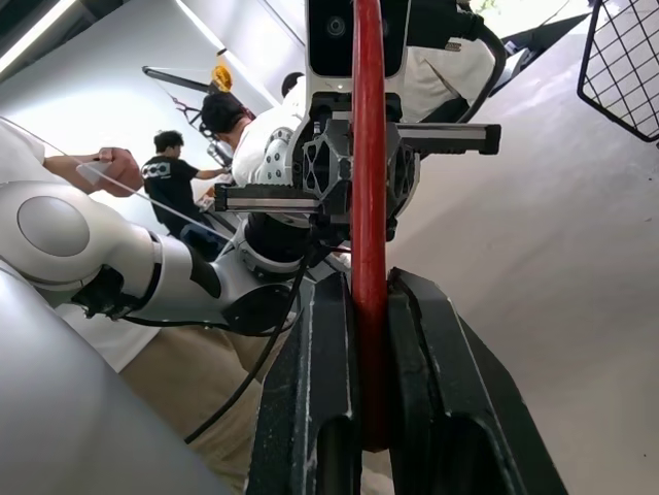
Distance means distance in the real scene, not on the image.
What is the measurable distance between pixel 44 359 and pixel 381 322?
193mm

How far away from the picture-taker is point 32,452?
0.558ft

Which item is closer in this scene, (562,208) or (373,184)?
(373,184)

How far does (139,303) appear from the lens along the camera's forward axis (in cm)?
28.7

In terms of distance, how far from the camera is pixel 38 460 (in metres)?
0.171

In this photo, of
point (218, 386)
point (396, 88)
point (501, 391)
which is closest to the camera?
point (501, 391)

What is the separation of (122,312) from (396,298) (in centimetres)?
26.7

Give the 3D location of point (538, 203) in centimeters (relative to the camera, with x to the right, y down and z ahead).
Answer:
(17.7, -3.5, 34.2)

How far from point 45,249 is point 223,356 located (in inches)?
19.84

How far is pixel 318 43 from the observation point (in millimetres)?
175

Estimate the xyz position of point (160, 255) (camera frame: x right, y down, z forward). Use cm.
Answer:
(-12.3, 0.7, 29.4)

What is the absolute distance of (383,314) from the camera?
75 millimetres

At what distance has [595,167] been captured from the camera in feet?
1.050

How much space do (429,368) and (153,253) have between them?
26.9 cm

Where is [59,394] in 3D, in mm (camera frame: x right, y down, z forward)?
(-127, 70, 189)

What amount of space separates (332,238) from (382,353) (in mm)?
94

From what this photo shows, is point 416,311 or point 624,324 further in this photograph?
point 624,324

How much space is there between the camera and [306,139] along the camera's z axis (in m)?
0.181

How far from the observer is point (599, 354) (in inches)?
8.49

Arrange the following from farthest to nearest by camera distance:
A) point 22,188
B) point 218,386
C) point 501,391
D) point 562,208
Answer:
point 218,386, point 562,208, point 22,188, point 501,391

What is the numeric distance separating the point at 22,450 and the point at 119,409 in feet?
0.162

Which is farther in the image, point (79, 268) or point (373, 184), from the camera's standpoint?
point (79, 268)

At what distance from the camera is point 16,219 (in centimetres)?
22.7
